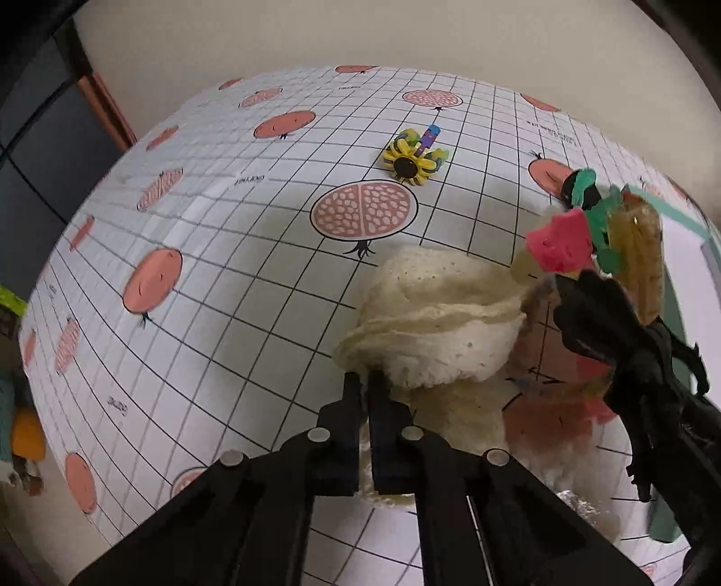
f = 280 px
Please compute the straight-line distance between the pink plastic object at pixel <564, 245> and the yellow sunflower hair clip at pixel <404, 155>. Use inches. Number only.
4.5
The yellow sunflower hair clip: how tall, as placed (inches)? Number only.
1.4
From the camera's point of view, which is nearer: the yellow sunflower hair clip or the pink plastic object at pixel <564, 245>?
pink plastic object
